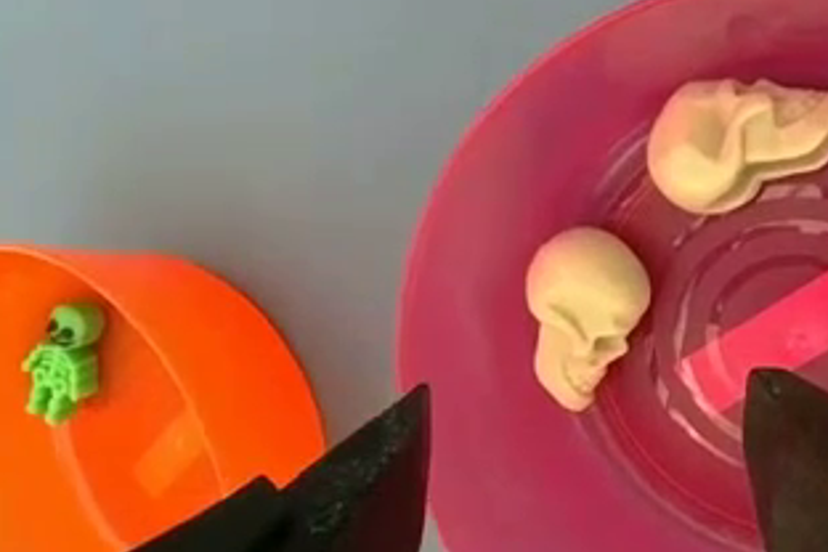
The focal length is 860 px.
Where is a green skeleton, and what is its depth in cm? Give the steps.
Position in the image: (59, 362)
Endpoints: (28, 360), (97, 366)
Size in pixels = √((97 - 28)² + (366 - 360)²) = 69 px
Real size ≈ 1.8 cm
Distance = focal length × real size / size in pixels = 860 × 1.8 / 69 = 22.4 cm
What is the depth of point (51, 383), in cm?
23.1
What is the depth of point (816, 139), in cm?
13.9
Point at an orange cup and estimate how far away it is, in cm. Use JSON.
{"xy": [22, 494], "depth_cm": 23.8}
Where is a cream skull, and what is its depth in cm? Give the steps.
Position in the image: (590, 285)
Endpoints: (541, 380), (612, 237)
Size in pixels = √((612 - 541)² + (380 - 237)²) = 160 px
Real size ≈ 3.0 cm
Distance = focal length × real size / size in pixels = 860 × 3.0 / 160 = 16.1 cm
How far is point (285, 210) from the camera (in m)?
0.205
